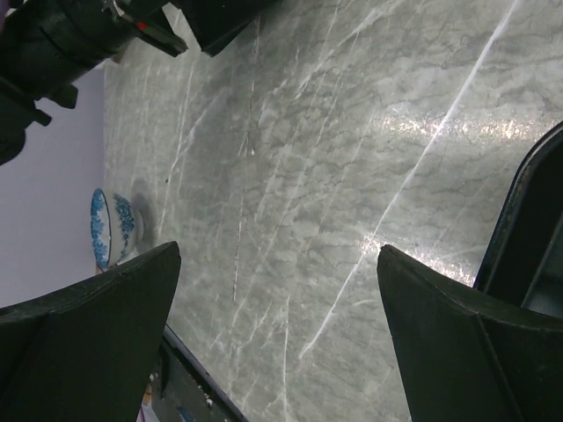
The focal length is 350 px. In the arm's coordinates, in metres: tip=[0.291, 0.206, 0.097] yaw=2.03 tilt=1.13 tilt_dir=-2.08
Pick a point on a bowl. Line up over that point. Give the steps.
Bowl: pixel (116, 223)
Going straight down, the gripper lands at: (392, 237)
Gap right in the picture ~ -0.394 m
Gap up in the picture ~ -0.012 m (measured in the arm's xy plane; from this camera angle, the point appears above the landing spot)
Picture right, in the arm's axes = (cos(yaw), sin(yaw)) = (cos(2.03), sin(2.03)) = (-0.443, 0.896)
Picture up, in the arm's axes = (-sin(yaw), cos(yaw)) = (-0.896, -0.443)
Move = gap right * picture right + gap up * picture up = -0.394 * (-0.443, 0.896) + (-0.012) * (-0.896, -0.443) = (0.185, -0.348) m
Target = tip + move = (0.291, 0.206) + (0.185, -0.348) = (0.476, -0.142) m
Length of the move = sqrt(0.185**2 + (-0.348)**2) = 0.394 m
Lined up already (within 0.02 m)? 0.394 >= 0.02, so no
